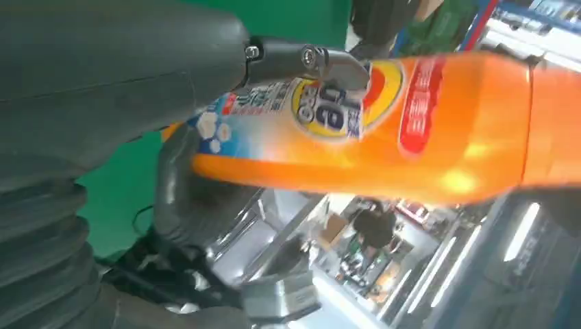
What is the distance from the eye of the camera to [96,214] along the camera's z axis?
17.92 inches

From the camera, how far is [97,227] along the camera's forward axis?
471 mm

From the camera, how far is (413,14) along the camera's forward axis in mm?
831

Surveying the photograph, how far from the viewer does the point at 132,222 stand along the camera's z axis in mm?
530

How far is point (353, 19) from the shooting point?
817mm

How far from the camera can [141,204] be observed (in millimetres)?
526
